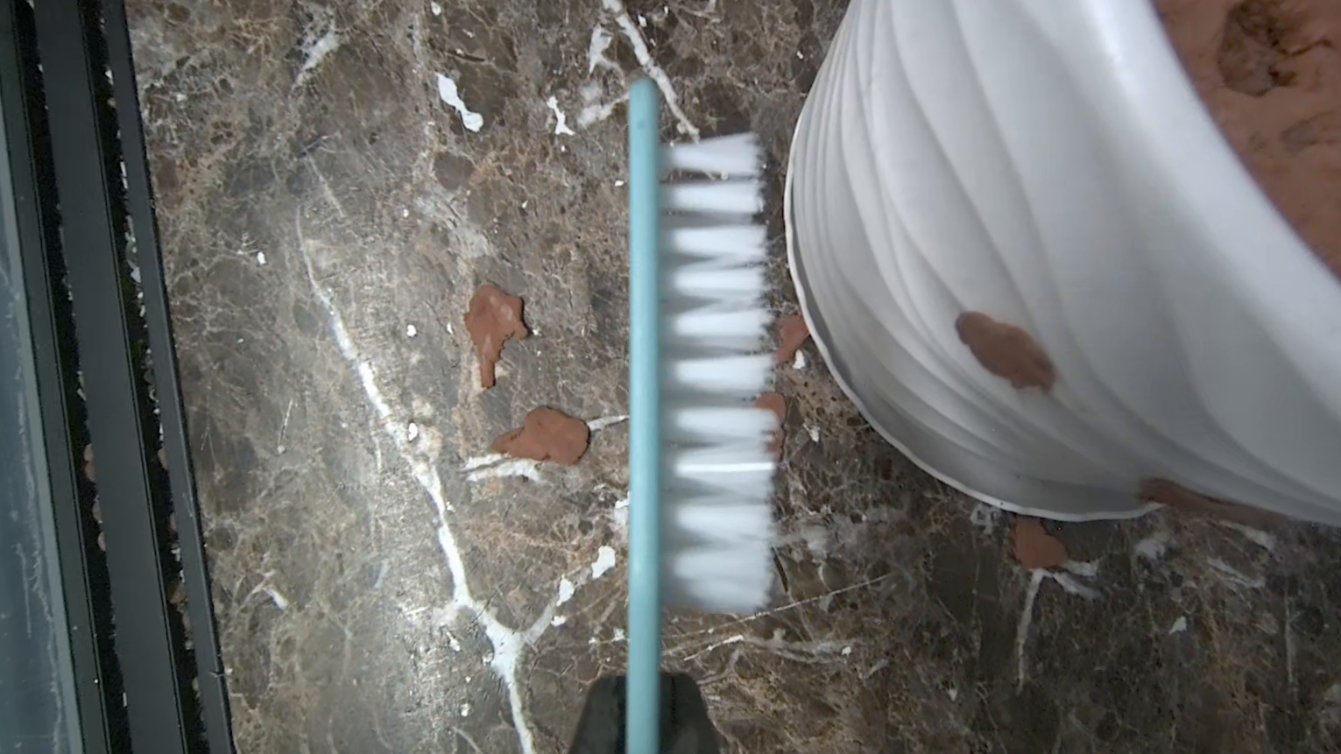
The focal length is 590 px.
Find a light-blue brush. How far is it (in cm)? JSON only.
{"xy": [674, 257], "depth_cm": 8.5}
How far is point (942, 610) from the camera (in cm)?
23.8
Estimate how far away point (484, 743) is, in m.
0.235
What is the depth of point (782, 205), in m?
0.254
